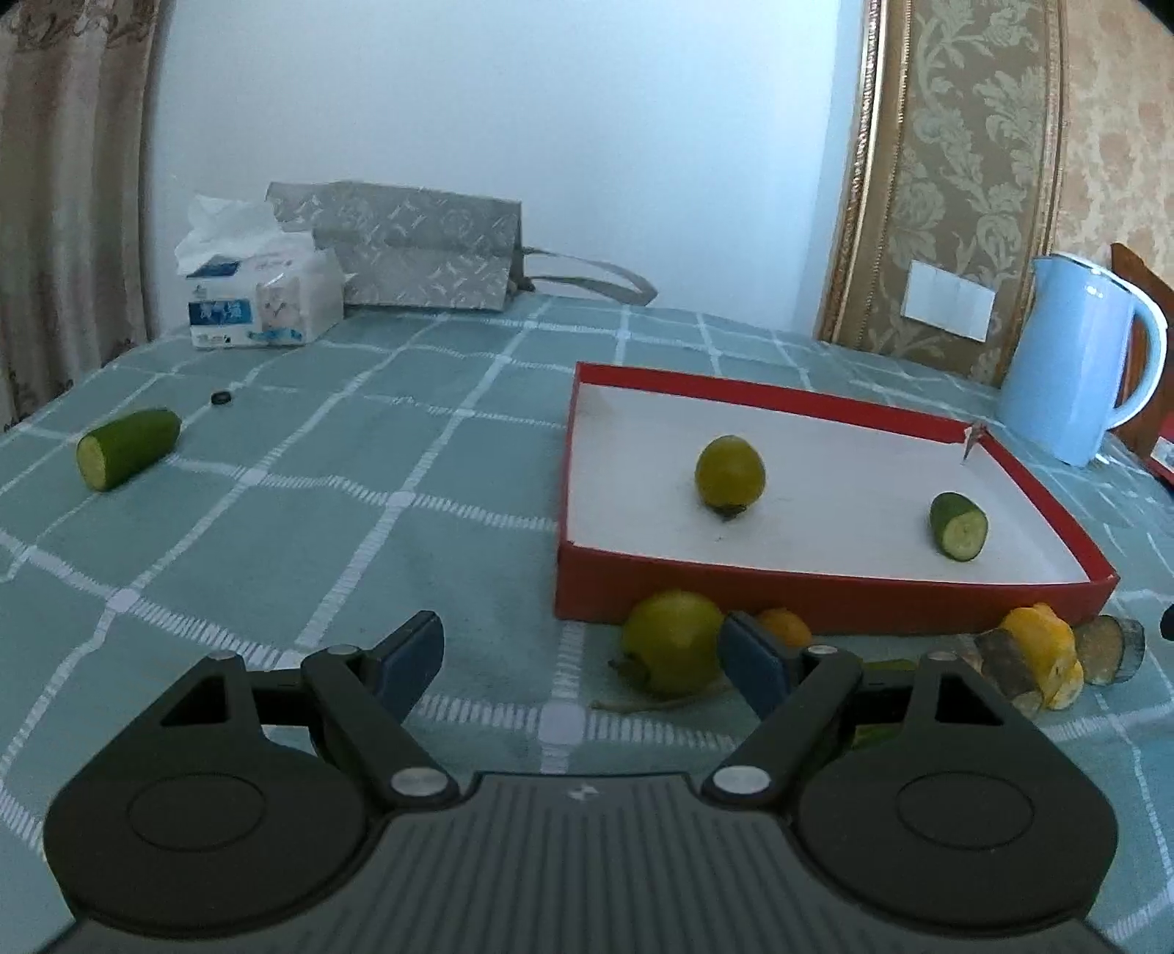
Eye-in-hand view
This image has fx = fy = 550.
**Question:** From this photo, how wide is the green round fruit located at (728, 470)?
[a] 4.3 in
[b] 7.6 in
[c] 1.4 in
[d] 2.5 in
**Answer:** c

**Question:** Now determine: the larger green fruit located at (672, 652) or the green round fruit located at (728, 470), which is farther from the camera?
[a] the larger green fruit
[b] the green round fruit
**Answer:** b

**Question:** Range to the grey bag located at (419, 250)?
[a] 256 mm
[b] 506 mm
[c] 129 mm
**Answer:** b

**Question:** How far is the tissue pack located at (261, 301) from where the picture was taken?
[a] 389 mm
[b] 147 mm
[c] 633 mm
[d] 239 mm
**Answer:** a

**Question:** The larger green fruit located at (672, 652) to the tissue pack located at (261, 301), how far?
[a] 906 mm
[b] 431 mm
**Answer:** b

